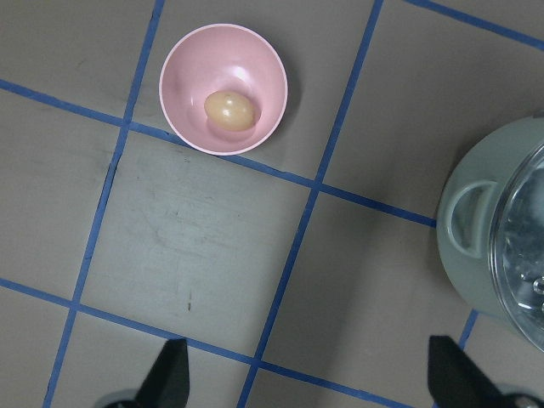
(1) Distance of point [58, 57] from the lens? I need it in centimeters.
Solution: 46.2
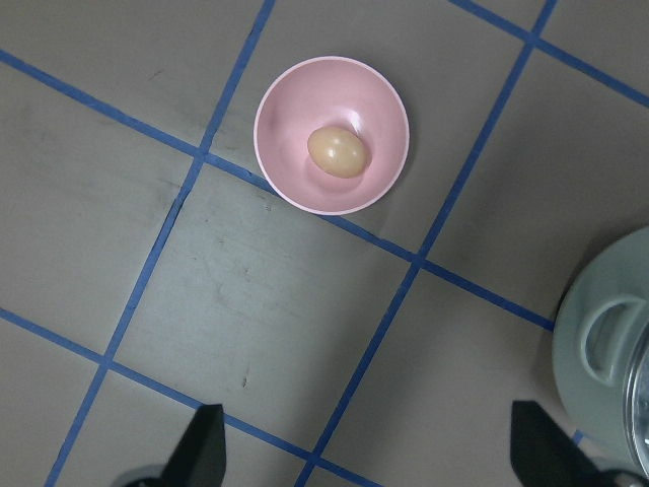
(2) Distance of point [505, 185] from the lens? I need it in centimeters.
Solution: 46.5
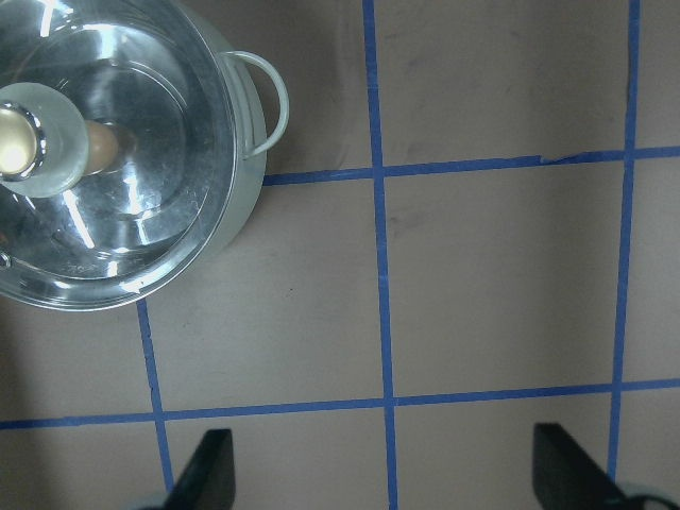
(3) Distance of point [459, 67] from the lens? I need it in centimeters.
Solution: 44.2
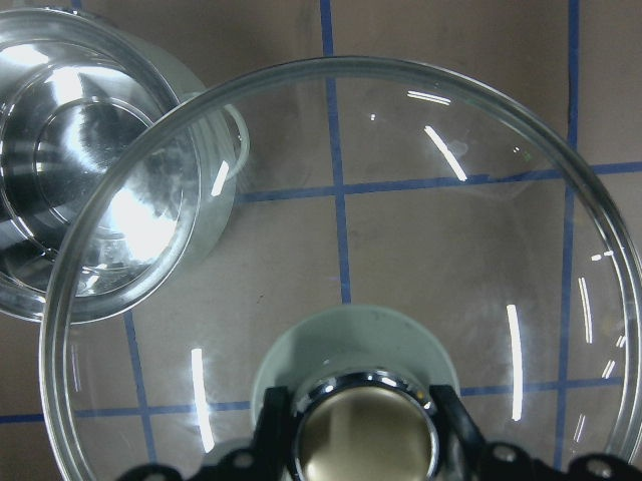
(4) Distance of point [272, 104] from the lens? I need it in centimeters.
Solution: 45.9
